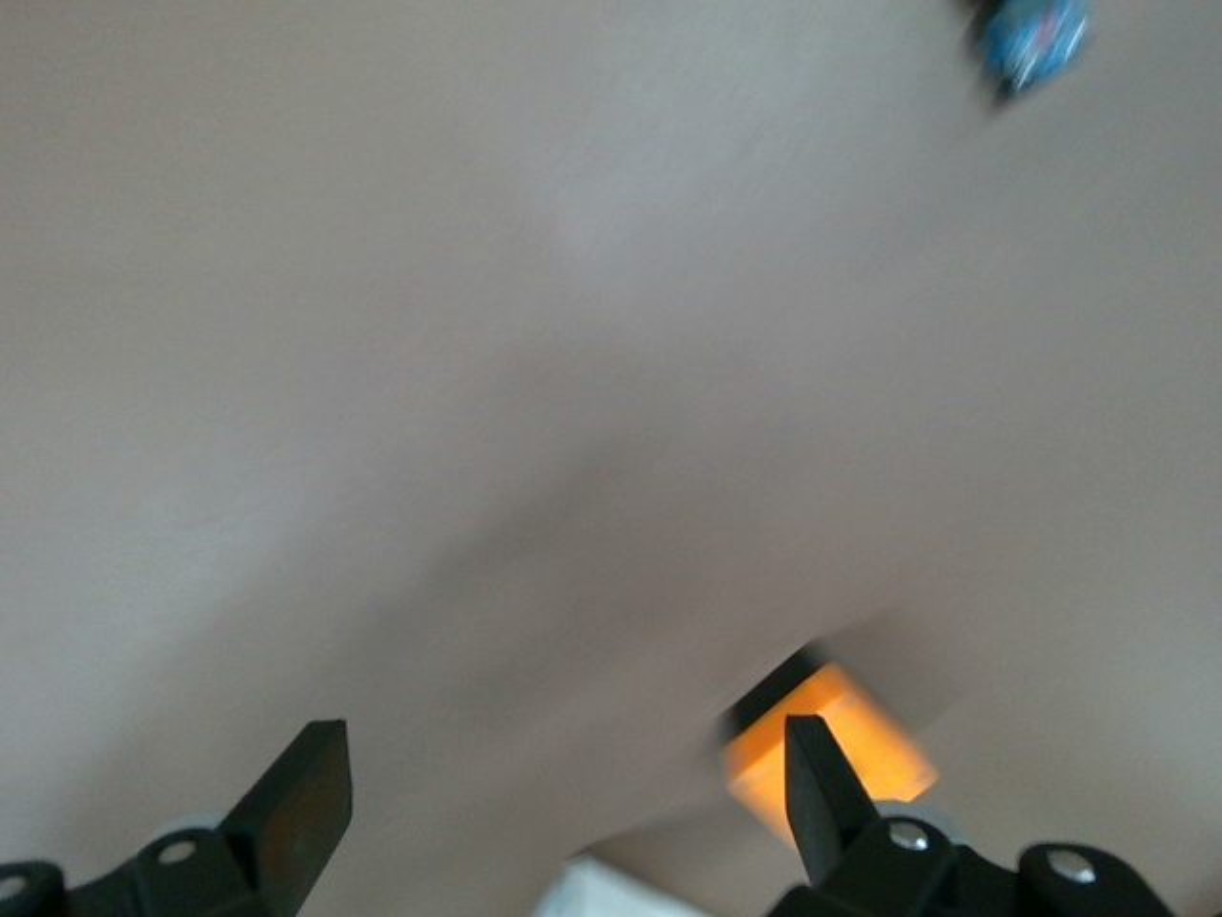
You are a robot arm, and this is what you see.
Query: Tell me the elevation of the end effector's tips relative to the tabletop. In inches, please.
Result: I'd estimate 10.4 in.
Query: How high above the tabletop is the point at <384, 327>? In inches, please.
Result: It's 0.0 in up.
